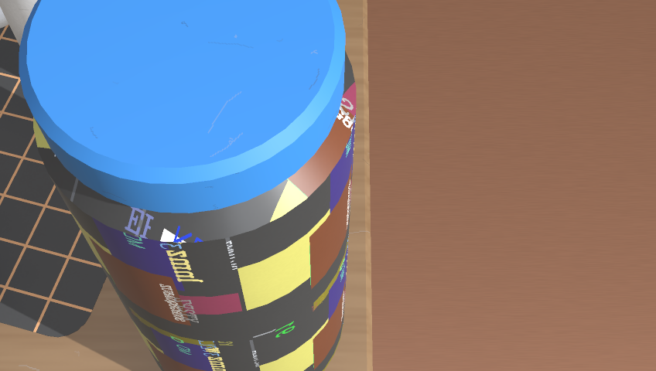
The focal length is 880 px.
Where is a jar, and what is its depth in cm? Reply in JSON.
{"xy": [204, 168], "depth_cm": 14.7}
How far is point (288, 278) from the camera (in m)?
0.192
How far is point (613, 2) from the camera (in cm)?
132.4
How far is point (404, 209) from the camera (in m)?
1.159
